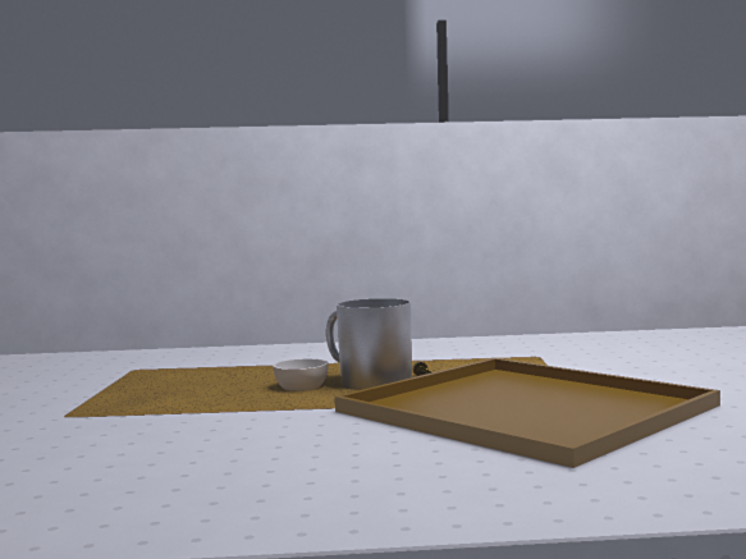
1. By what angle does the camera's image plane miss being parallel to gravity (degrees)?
About 6 degrees.
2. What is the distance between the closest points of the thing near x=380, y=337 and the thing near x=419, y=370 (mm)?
About 6 mm.
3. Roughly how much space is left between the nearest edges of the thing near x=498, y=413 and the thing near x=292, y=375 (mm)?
About 95 mm.
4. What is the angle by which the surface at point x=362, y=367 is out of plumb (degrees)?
About 2 degrees.
